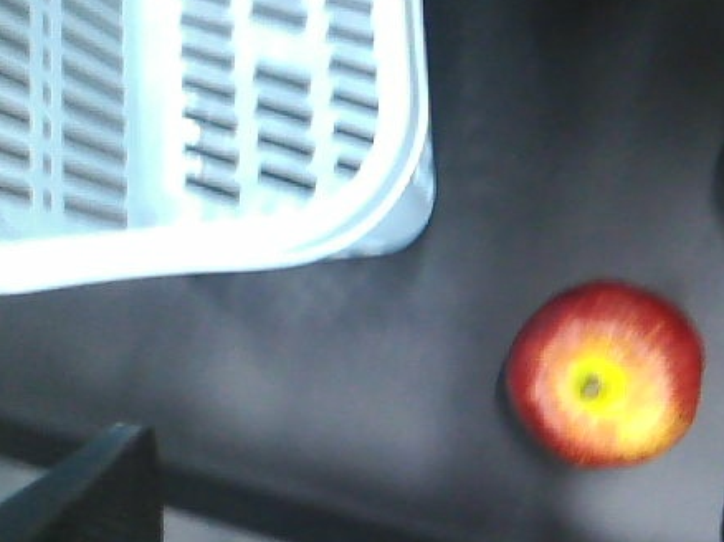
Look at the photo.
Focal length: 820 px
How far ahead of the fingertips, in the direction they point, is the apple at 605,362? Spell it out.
one hundred seventy-six millimetres

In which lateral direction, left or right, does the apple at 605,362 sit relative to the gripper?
right

